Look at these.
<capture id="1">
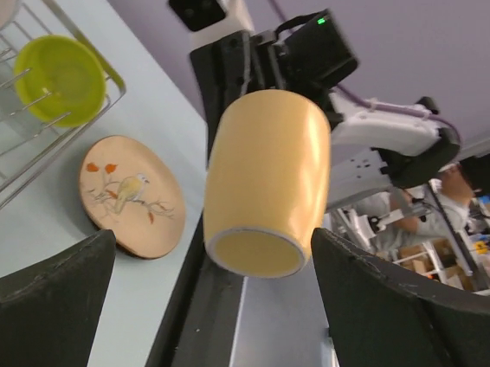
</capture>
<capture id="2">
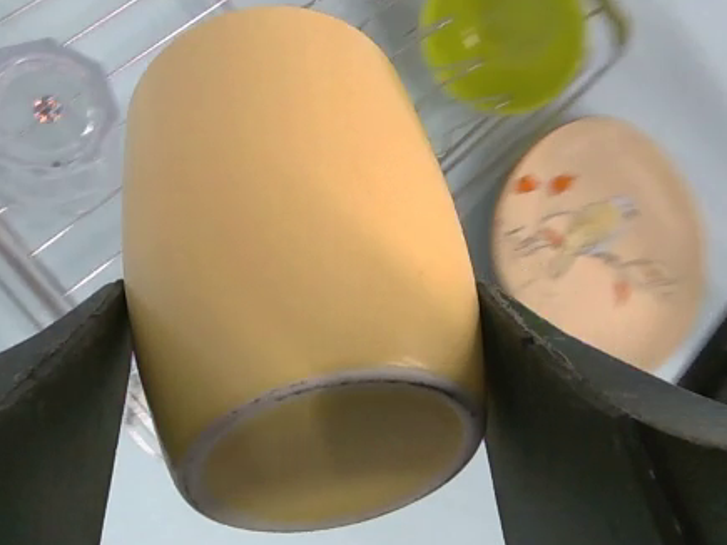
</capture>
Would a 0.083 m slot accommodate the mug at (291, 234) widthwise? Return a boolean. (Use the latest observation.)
True
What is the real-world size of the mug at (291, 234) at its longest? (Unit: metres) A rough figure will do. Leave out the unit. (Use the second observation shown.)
0.11
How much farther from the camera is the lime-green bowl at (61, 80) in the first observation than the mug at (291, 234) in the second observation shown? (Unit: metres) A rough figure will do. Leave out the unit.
0.34
